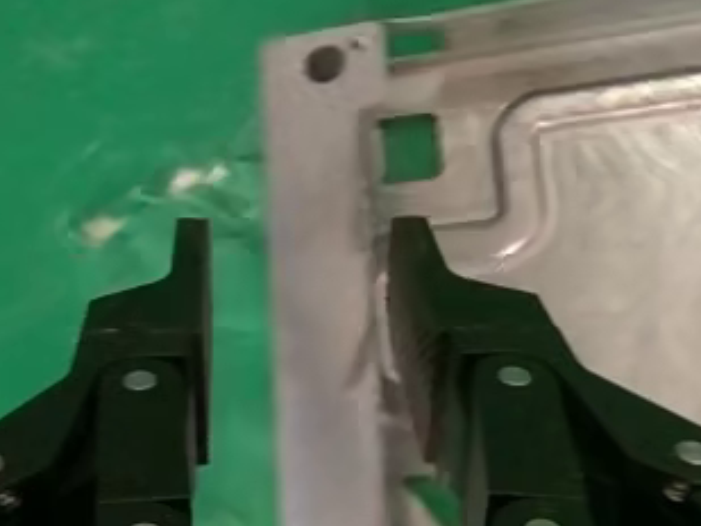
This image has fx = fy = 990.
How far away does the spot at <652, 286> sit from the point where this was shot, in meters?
approximately 0.190 m
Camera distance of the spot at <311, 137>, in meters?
approximately 0.187 m
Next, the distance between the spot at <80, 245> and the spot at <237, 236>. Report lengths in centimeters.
approximately 3.6 cm
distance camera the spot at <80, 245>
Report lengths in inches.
approximately 8.4 in
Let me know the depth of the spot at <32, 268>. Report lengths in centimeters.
approximately 21.4 cm
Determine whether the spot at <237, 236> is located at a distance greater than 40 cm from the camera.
no
